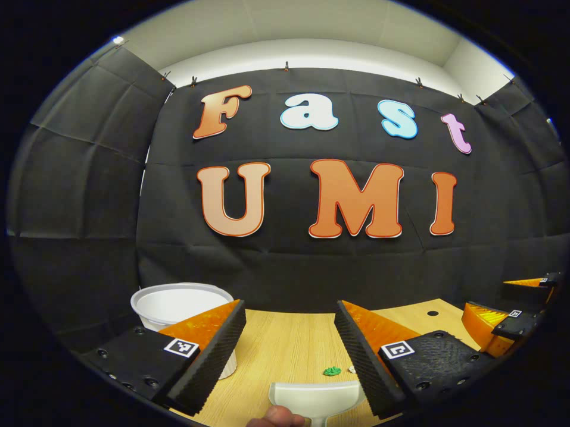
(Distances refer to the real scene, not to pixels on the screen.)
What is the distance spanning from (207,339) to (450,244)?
78.6 centimetres

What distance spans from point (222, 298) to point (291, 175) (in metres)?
0.429

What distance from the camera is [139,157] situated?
61.4 cm

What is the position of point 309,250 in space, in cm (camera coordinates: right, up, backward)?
(7.2, -12.4, -54.6)

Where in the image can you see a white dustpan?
[316,399]

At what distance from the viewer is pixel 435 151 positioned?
1.743 feet

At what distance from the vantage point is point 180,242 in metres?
0.581

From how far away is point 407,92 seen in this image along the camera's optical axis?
568 millimetres

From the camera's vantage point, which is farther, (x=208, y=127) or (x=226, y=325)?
(x=208, y=127)

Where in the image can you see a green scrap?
[333, 371]

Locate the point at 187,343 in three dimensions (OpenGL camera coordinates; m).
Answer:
(-0.045, -0.067, -0.059)

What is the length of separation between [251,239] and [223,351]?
0.494 m

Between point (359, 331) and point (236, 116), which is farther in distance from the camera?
point (236, 116)

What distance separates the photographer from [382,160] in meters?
0.546

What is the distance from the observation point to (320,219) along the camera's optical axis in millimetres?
540

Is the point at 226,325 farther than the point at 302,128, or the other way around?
the point at 302,128

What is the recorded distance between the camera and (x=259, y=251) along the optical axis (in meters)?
0.557

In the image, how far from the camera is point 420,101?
56.0cm

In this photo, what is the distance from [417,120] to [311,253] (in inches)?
28.78

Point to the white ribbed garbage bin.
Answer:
(180,308)
